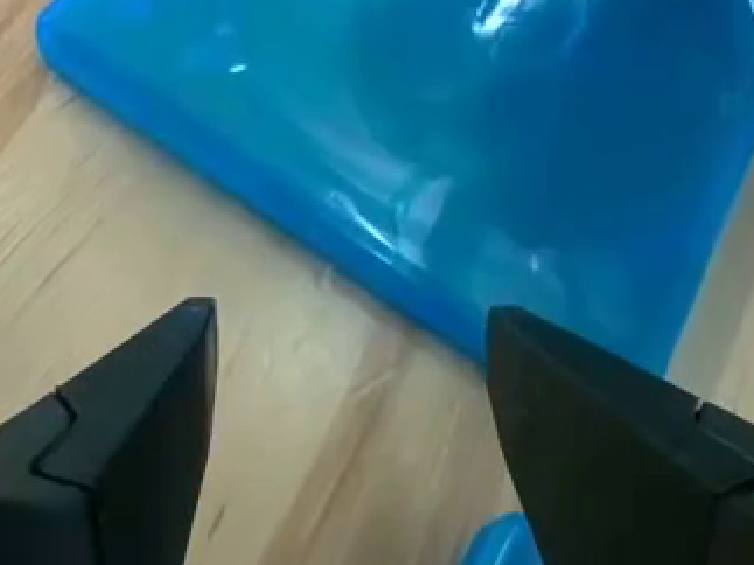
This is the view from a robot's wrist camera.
**is the gripper right of the blue case @ 442,17**
no

**Homework: in the wrist camera image, how far above or below the gripper axis is the blue case @ 442,17?**
up 3.9 centimeters

